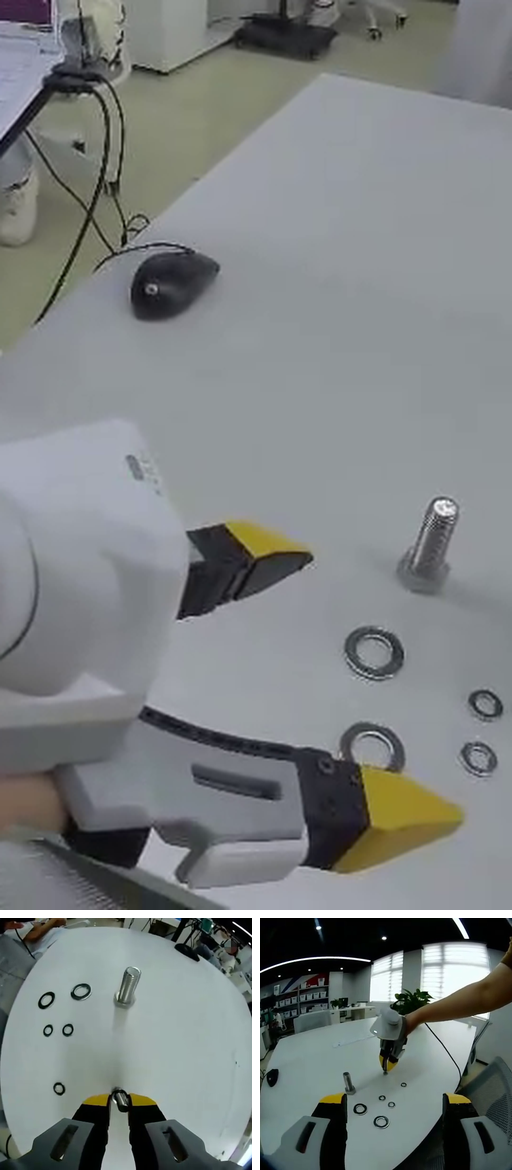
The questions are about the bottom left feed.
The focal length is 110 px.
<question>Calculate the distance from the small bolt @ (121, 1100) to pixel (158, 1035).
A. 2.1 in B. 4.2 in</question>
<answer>B.</answer>
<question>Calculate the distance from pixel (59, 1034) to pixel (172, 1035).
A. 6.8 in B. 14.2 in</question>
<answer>A.</answer>
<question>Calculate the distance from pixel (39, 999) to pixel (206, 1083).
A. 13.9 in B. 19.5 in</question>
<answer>A.</answer>
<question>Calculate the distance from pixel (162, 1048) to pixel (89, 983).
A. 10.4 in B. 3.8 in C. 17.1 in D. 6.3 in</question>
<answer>D.</answer>
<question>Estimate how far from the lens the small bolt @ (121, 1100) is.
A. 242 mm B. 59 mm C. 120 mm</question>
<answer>C.</answer>
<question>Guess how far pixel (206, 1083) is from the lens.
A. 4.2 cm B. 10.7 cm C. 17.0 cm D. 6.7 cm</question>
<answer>C.</answer>
